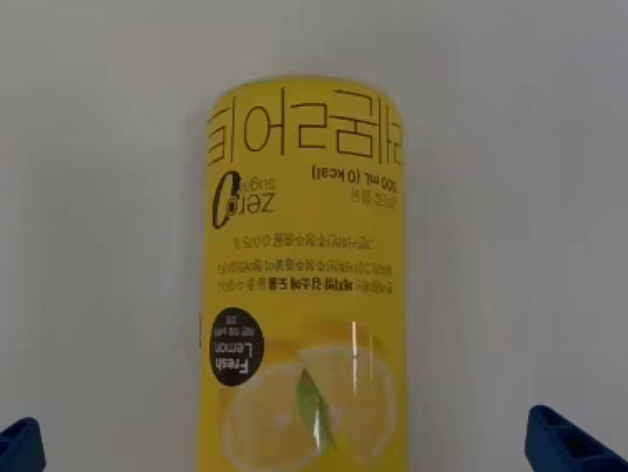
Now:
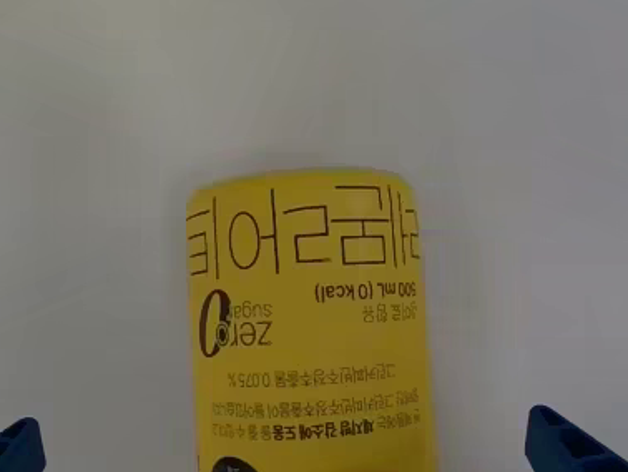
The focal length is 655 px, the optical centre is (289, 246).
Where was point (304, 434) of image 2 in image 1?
[294, 285]
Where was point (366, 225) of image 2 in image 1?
[358, 124]
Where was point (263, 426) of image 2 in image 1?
[260, 278]
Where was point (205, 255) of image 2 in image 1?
[222, 144]
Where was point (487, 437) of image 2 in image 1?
[453, 345]
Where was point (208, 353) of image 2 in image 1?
[218, 225]
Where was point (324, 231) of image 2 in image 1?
[323, 124]
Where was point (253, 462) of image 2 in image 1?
[249, 309]
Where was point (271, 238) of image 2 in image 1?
[279, 127]
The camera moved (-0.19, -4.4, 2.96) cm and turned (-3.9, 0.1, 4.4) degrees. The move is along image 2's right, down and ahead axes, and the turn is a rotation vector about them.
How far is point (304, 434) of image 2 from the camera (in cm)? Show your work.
Match in image 1: (294, 285)
Lens distortion: small
Corrected for the turn = (294, 285) rotated by (3.9, -0.1, -4.4) degrees = (294, 240)
Shift in y = 240 - 434 = -194 px
Pixels from centre = 240 - 246 = -6 px
Depth = (focal length * move down - pixels from centre * move ahead) / shift = (655 * (-4.4) - (-6) * 2.96) / (-194) = (-2882 - (-17.76)) / (-194) = -2864.24 / (-194) = 14.8 cm
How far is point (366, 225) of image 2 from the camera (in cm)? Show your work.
Match in image 1: (358, 124)
Lens distortion: small
Corrected for the turn = (358, 124) rotated by (3.9, -0.1, -4.4) degrees = (346, 72)
Shift in y = 72 - 225 = -153 px
Pixels from centre = 72 - 246 = -174 px
Depth = (focal length * move down - pixels from centre * move ahead) / shift = (655 * (-4.4) - (-174) * 2.96) / (-153) = (-2882 - (-515.04)) / (-153) = -2366.96 / (-153) = 15.5 cm
